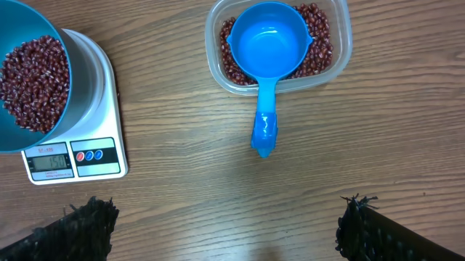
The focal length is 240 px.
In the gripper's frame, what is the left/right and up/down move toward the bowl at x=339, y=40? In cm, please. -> Right: 12.3 cm, up: 5.2 cm
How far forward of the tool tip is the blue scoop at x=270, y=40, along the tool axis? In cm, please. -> 24.7 cm
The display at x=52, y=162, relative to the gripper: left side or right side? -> Left
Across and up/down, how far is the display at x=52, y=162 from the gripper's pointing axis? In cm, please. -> Left: 26.6 cm, down: 11.8 cm
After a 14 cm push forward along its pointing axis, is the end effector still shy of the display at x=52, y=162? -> Yep
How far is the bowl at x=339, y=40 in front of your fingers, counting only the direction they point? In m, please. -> 0.214 m
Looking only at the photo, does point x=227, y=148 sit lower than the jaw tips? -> Nope
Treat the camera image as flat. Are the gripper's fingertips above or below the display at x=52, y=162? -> Below
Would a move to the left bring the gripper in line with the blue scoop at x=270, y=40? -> Nope
